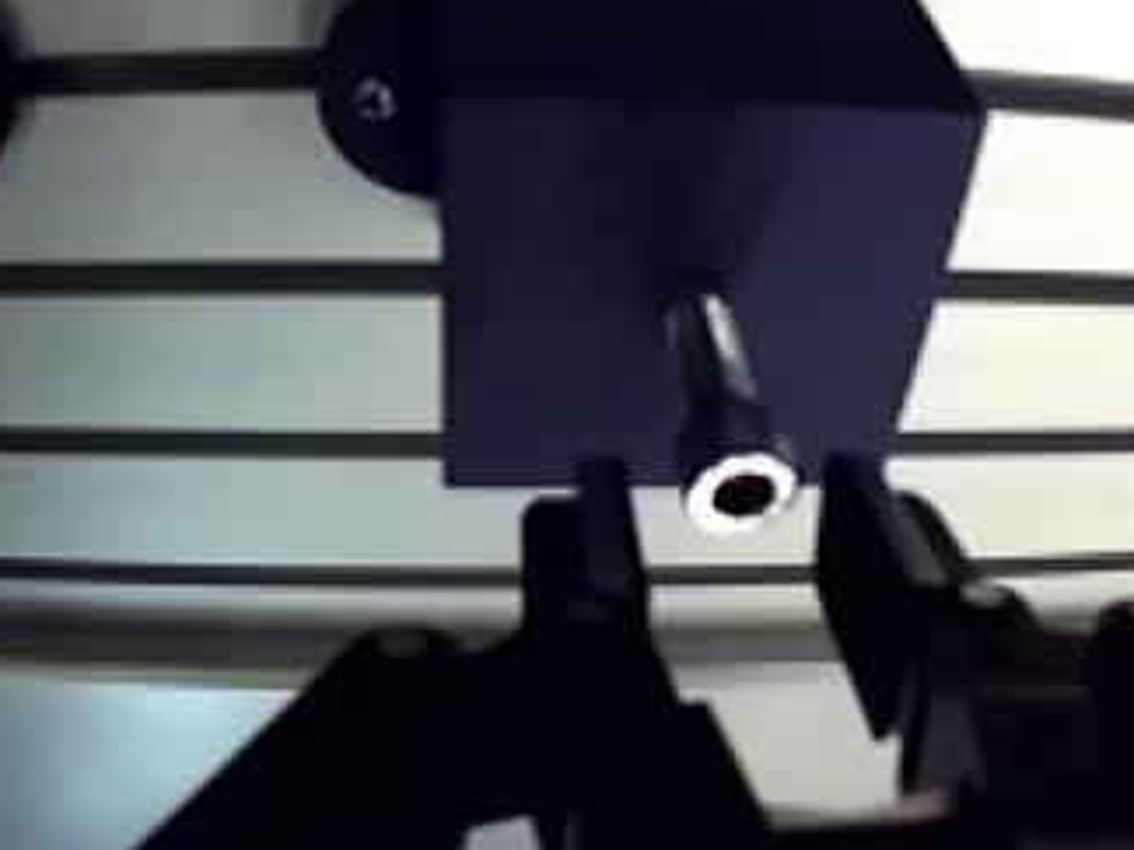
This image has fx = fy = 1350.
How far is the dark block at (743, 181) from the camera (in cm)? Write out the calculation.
True size: about 7.4 cm
Opposite edges: (437, 190), (969, 176)
Size in pixels = sqrt((969 - 437)^2 + (190 - 176)^2) = 532 px
Depth = focal length * true size / size in pixels = 1350 * 7.4 / 532 = 18.8 cm
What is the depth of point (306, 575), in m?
0.348
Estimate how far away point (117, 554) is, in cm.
33.9
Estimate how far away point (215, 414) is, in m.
0.305
